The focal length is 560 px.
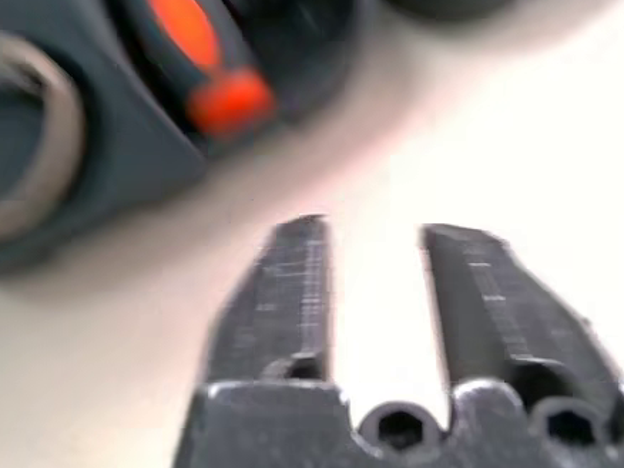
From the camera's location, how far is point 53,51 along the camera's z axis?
14.3cm

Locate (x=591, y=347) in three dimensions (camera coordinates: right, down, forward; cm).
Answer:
(3.7, 1.5, 7.2)

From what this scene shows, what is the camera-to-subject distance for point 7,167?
140 millimetres

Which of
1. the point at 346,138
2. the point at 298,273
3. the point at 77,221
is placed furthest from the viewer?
the point at 346,138

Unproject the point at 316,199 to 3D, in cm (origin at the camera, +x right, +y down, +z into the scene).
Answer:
(0.2, -1.0, 15.7)

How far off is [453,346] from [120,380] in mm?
95

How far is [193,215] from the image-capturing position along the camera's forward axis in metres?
0.156

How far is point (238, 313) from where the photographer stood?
77 millimetres

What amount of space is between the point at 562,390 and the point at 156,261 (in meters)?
0.111

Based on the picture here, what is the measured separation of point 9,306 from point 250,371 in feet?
0.351

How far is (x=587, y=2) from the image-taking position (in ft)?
0.567

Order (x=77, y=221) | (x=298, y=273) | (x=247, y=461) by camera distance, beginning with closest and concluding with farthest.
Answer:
(x=247, y=461)
(x=298, y=273)
(x=77, y=221)

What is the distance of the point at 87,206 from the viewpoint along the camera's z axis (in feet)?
0.423

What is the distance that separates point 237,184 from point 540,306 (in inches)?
3.89

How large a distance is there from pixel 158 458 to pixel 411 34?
5.41 inches

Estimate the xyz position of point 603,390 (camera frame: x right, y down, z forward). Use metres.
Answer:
(0.035, 0.019, 0.066)

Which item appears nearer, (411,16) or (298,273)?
(298,273)

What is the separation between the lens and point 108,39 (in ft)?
0.470

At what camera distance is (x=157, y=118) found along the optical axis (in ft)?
0.448

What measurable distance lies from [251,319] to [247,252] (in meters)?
0.078

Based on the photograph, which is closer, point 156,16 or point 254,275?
point 254,275

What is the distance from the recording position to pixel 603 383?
6.7cm

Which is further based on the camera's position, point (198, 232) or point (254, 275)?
point (198, 232)
